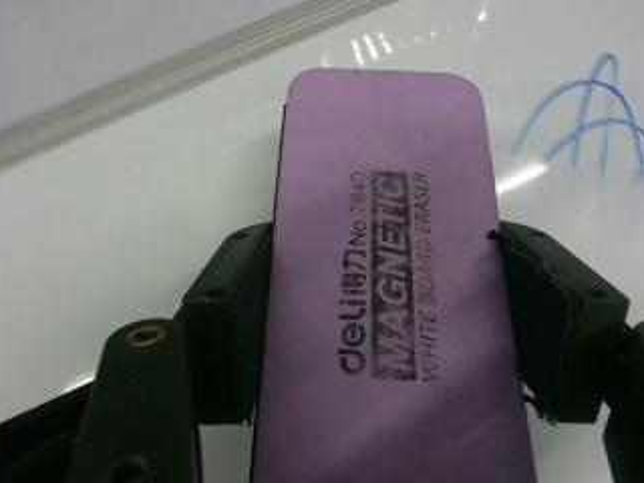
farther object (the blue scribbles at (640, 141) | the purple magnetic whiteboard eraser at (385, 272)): The blue scribbles.
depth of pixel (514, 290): 79 mm.
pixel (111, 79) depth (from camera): 173 mm.
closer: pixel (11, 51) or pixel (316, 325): Pixel (316, 325).
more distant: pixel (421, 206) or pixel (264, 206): Pixel (264, 206).
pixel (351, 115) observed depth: 96 mm.
